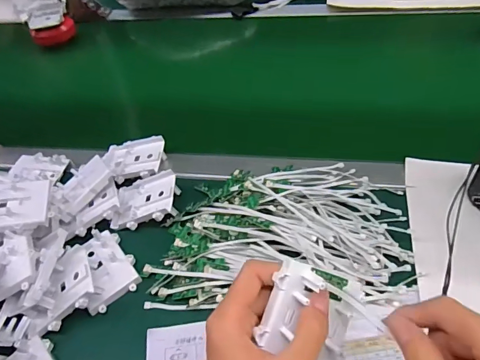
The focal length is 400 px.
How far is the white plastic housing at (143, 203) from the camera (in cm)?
49.7
